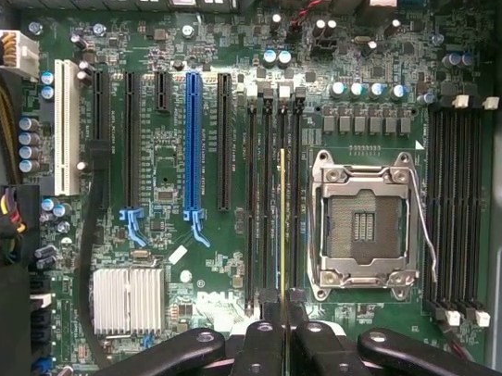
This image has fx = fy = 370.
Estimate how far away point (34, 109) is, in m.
0.24
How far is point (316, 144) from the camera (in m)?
0.25
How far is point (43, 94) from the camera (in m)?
0.23
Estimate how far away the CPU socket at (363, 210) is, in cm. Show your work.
Physical size ~ 8.4 cm
Opposite edges: (363, 165), (363, 288)
Size in the image = 288 - 165 = 123 px
Depth = focal length * physical size / size in the image = 370 * 8.4 / 123 = 25.3 cm
